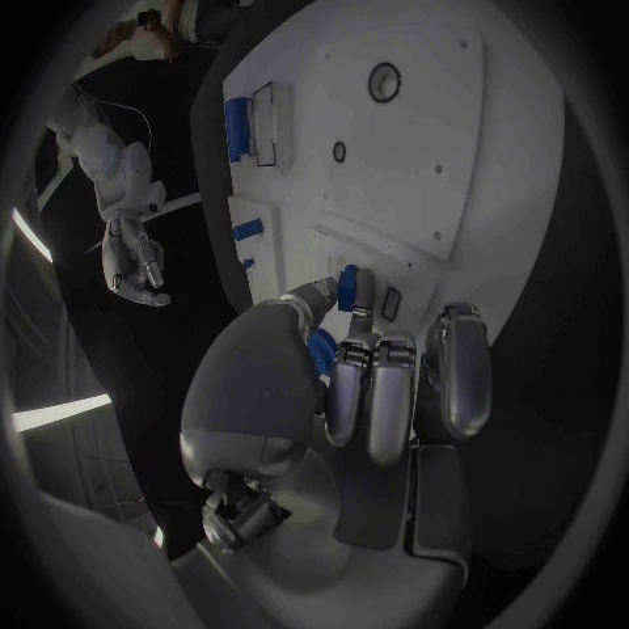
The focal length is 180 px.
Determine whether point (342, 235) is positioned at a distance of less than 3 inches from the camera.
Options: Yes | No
No
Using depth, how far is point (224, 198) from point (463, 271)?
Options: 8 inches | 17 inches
17 inches
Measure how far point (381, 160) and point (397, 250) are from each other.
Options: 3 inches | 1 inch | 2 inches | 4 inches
2 inches
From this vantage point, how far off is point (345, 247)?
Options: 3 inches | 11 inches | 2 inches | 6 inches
6 inches
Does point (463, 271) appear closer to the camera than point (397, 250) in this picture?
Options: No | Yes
Yes
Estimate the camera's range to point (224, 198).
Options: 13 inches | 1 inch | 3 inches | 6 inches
13 inches
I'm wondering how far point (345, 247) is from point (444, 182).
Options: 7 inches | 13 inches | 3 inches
3 inches
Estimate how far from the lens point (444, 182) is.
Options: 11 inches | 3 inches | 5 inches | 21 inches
3 inches
